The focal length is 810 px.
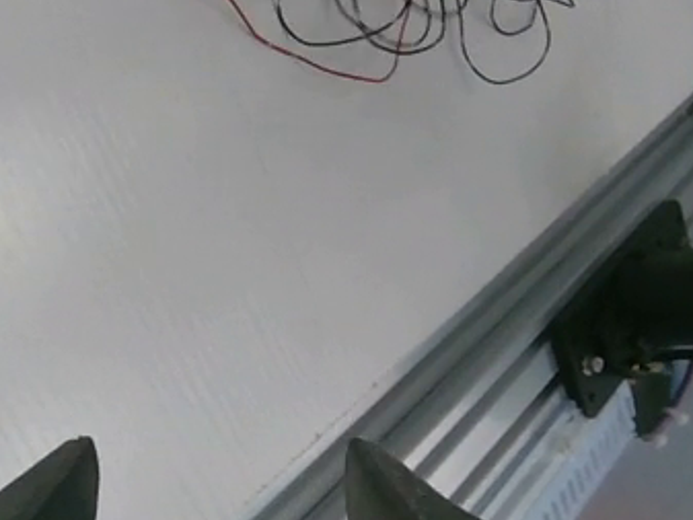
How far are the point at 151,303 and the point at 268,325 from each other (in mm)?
60

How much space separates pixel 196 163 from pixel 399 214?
12.6 centimetres

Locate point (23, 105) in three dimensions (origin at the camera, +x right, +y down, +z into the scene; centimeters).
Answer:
(-10.8, -5.2, 26.6)

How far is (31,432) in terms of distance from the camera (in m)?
0.25

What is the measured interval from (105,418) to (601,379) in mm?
358

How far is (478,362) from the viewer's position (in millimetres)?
452

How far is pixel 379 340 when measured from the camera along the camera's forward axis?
391 millimetres

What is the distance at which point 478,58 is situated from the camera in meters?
0.47

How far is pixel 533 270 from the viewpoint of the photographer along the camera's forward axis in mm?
502

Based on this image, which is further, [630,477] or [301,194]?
[630,477]

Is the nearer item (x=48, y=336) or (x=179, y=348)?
(x=48, y=336)

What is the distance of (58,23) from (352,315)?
179 mm

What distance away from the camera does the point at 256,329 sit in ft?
1.09

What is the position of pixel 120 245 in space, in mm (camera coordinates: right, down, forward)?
(-82, -6, 288)

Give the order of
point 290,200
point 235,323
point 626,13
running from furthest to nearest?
1. point 626,13
2. point 290,200
3. point 235,323

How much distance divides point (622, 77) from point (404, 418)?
0.33 meters

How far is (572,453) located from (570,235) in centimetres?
13.6

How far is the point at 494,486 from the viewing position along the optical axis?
0.45 metres

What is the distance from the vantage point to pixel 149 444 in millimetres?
288

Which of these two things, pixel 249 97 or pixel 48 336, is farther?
pixel 249 97

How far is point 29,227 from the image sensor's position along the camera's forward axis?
26.2cm

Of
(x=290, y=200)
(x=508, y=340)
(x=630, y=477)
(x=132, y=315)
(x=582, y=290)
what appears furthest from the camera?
(x=630, y=477)

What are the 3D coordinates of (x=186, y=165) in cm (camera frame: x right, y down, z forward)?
(-6.2, -3.7, 31.5)
